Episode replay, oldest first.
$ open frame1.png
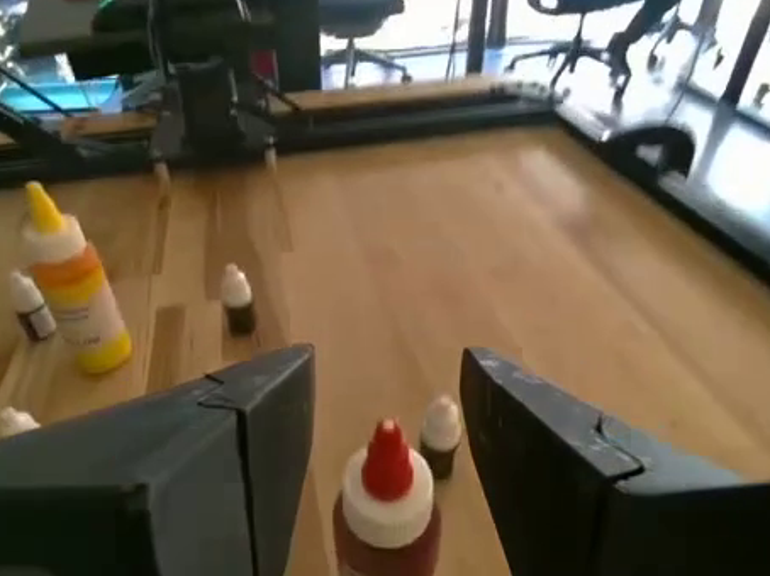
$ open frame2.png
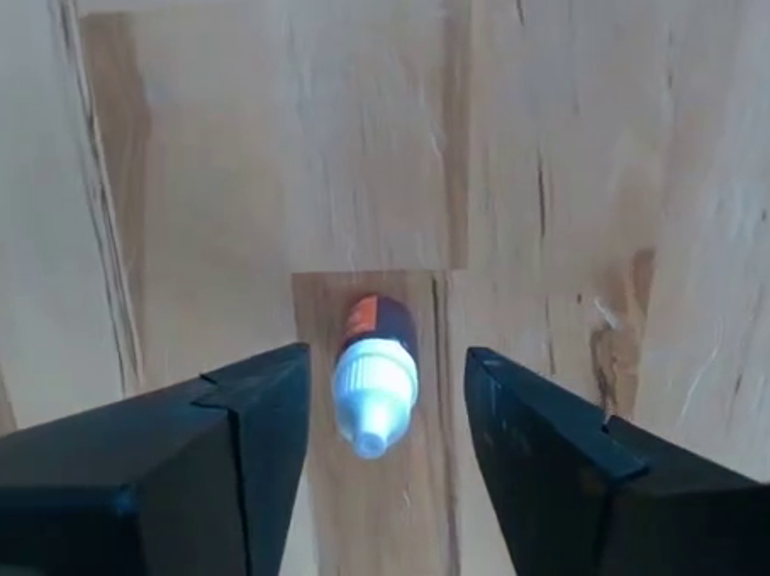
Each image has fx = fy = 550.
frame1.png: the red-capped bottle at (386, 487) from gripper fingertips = 6 cm.
